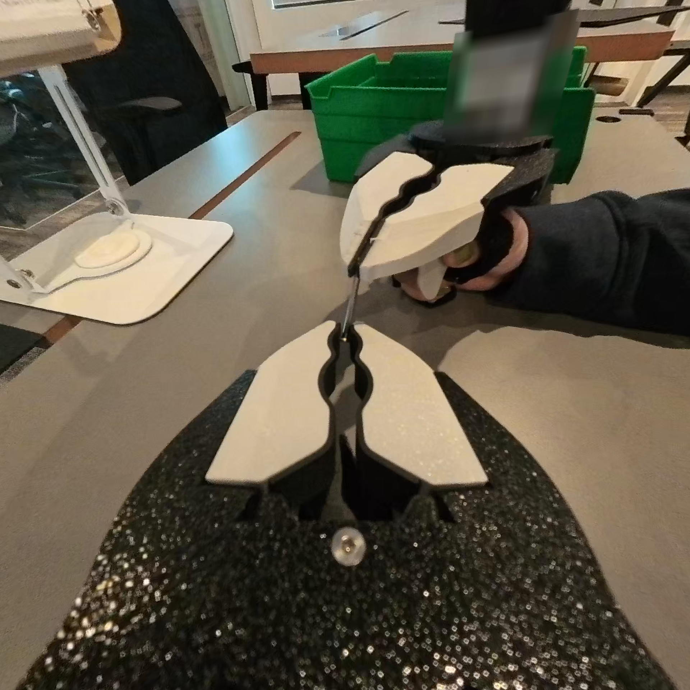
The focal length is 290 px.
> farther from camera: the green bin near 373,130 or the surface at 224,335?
the green bin near 373,130
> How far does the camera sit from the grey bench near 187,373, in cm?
21.2 cm
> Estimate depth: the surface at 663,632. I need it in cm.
11.5 cm
